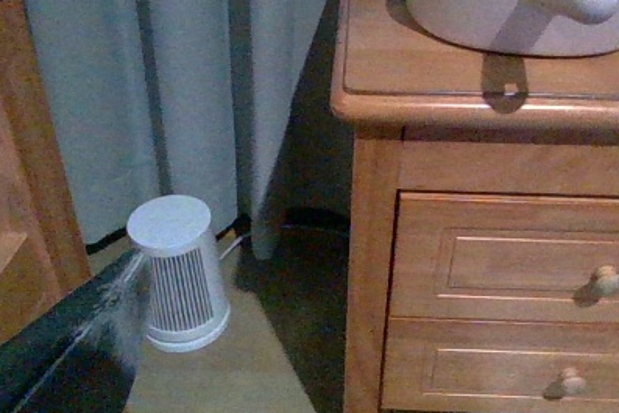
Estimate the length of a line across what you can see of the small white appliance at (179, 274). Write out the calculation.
True size ~ 21.7 cm
Edge pixels: (164, 197), (194, 350)
Apparent size = sqrt((194 - 164)**2 + (350 - 197)**2) = 156 px
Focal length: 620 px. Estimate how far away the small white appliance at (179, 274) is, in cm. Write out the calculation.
Distance from the camera = focal length * true size / apparent size = 620 * 21.7 / 156 = 86.2 cm
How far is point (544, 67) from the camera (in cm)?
49.3
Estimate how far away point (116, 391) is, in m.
0.091
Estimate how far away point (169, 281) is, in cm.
80.0
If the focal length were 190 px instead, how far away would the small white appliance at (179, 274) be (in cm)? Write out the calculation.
Distance from the camera = focal length * true size / apparent size = 190 * 21.7 / 156 = 26.4 cm
